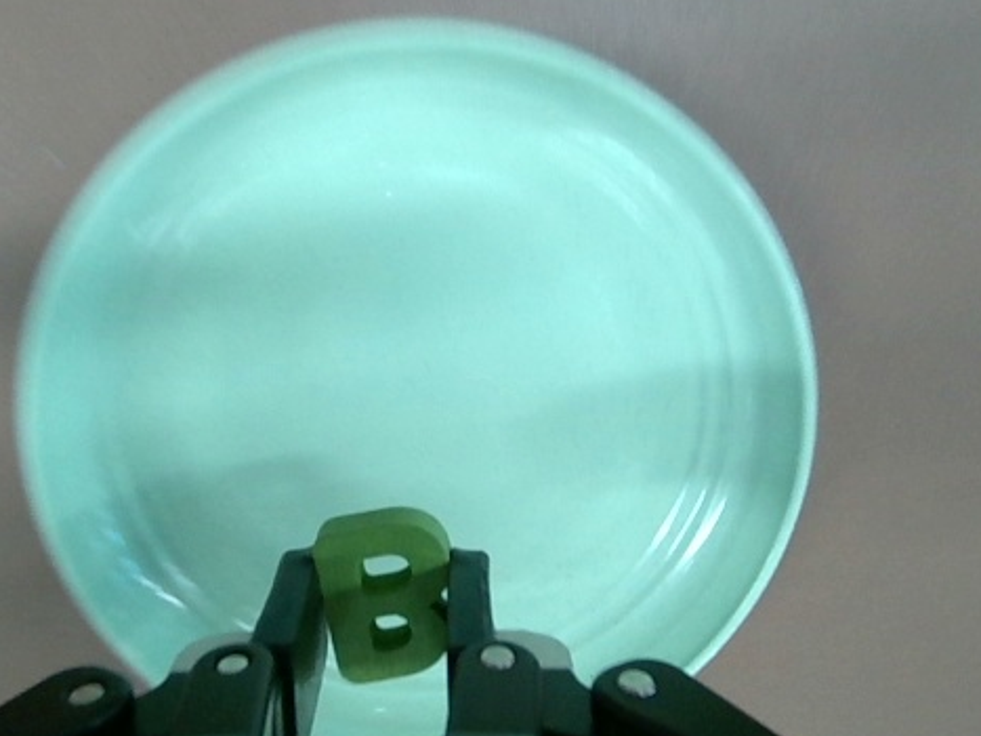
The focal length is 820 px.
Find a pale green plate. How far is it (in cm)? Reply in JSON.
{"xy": [412, 263], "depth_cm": 22.0}
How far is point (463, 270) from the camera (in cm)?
22.0
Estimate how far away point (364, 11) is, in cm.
21.0
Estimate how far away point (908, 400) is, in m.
0.233
